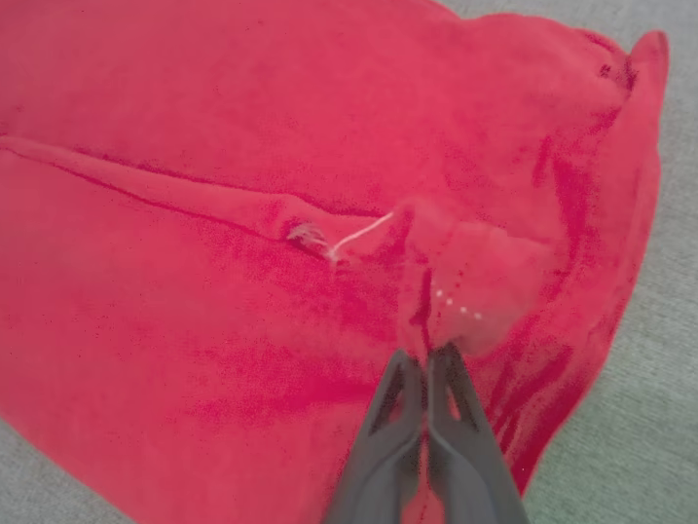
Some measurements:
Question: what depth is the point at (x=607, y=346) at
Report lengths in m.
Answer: 0.141m

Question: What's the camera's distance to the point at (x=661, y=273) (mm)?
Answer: 152mm

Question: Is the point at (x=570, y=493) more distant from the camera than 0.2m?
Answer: No

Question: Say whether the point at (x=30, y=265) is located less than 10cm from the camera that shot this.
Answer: No

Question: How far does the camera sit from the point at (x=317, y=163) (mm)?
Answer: 185mm

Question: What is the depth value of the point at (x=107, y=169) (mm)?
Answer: 198mm

